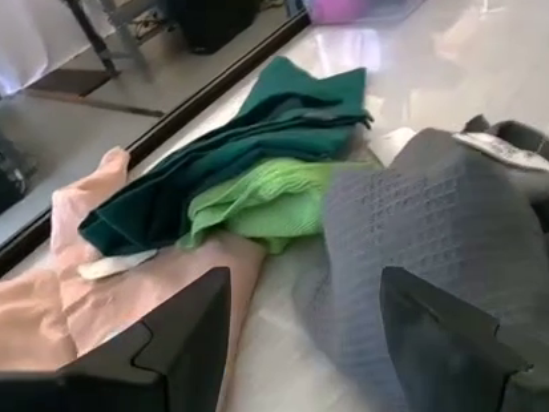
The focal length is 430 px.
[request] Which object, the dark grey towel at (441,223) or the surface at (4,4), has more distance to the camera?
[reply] The surface at (4,4)
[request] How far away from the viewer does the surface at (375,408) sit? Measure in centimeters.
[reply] 19.4 centimeters
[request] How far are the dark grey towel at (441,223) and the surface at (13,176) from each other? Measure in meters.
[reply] 3.096 meters
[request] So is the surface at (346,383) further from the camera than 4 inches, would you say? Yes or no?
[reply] Yes
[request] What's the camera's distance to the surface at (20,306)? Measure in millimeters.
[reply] 310 millimeters
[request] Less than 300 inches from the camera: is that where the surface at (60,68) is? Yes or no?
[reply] Yes
